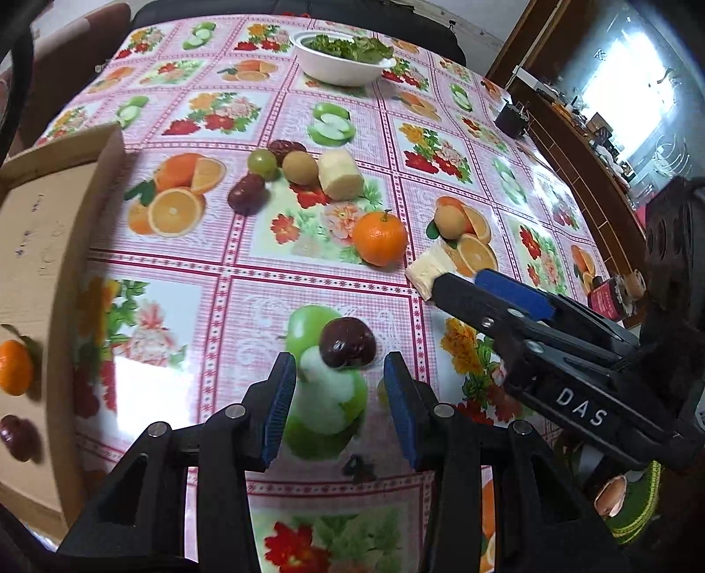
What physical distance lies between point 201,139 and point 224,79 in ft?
0.476

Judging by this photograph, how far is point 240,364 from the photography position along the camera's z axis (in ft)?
0.442

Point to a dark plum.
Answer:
(17, 437)

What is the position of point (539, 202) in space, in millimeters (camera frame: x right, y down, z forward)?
(286, -124, 298)

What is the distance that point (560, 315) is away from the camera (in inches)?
4.95

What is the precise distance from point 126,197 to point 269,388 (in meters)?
0.189

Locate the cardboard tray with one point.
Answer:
(39, 246)

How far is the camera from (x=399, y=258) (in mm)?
173

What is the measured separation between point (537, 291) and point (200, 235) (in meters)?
0.219

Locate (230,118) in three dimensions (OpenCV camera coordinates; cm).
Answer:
(-10.8, -17.0, 21.7)

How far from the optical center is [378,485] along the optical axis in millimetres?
120

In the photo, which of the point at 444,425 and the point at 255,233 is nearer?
the point at 444,425

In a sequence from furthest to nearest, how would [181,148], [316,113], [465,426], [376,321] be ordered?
[316,113]
[181,148]
[376,321]
[465,426]

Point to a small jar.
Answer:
[610, 297]

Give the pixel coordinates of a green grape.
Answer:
[382, 389]

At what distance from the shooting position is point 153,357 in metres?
0.122

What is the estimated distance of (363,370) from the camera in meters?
0.150

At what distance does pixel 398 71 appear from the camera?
0.356 meters

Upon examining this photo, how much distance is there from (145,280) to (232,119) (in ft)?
0.598

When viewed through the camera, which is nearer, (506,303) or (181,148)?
(506,303)

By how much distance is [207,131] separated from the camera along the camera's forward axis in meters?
0.204
